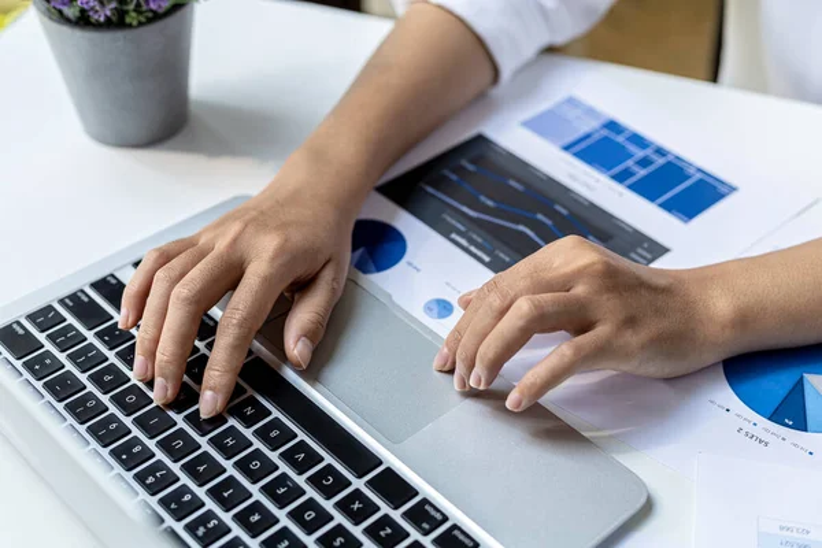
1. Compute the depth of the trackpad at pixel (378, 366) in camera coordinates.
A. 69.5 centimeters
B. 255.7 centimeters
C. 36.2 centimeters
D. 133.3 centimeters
A
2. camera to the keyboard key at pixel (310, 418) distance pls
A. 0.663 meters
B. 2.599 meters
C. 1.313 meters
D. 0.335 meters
A
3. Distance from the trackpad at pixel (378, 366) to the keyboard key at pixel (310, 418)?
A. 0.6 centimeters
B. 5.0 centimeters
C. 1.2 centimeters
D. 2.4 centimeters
B
